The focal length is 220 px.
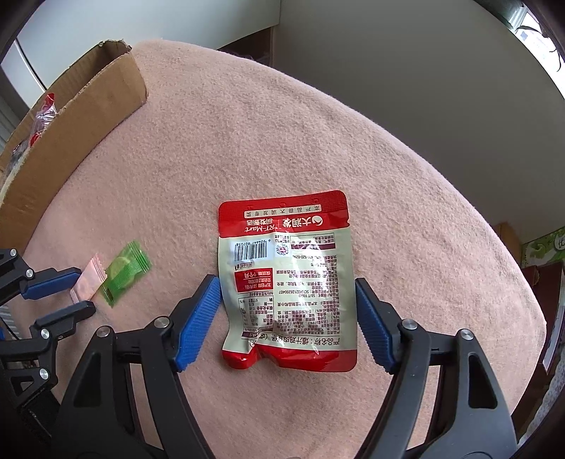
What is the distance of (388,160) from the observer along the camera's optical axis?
0.147 metres

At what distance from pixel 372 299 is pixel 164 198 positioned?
0.136 meters

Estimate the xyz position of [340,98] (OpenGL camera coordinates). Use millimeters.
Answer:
(179, 388, -580)

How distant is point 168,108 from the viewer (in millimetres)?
153

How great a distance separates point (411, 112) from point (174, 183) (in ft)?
1.956

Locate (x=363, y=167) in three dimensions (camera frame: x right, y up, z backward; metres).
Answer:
(0.057, 0.040, -0.144)

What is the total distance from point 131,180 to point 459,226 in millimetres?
260

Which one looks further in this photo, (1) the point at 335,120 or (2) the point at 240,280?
(1) the point at 335,120

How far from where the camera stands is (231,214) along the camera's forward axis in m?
0.128

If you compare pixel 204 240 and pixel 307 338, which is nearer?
pixel 307 338

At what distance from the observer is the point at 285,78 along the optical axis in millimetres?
168

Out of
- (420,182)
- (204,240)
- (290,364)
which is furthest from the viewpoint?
(420,182)

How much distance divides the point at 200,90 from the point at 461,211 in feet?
0.831

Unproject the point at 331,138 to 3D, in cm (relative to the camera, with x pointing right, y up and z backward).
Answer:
(3.5, 6.2, -14.9)

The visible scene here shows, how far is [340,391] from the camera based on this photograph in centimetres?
9.9

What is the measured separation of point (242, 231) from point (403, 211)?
10.8 centimetres

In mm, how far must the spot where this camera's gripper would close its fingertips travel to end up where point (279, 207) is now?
46

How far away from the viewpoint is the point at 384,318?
0.247 feet

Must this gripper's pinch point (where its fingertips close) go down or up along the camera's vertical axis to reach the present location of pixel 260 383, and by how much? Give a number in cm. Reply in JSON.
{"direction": "down", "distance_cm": 5.6}

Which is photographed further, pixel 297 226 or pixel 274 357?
pixel 297 226

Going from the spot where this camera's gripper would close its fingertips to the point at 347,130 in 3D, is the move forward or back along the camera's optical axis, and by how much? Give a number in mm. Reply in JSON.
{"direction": "forward", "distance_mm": 24}

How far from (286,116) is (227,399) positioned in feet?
0.651

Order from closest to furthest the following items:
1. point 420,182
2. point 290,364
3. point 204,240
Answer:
point 290,364 → point 204,240 → point 420,182

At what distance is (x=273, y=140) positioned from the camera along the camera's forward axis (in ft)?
0.478

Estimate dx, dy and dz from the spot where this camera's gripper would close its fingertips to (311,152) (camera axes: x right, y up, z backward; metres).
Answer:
(0.018, 0.086, -0.015)

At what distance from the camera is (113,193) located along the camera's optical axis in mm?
128

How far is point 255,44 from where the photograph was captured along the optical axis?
523 millimetres
